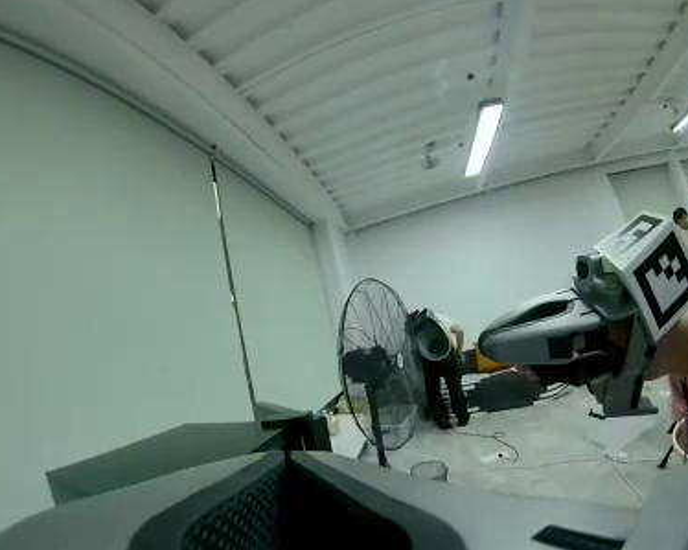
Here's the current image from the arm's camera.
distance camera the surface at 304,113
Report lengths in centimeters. Depth: 199.6 cm.
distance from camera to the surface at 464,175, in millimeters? I'd estimate 3596 mm.
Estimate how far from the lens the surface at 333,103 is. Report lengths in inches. 78.4 in.
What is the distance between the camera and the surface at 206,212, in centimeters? Its depth is about 142.8 cm.
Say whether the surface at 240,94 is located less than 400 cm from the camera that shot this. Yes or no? yes
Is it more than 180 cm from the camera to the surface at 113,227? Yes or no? no
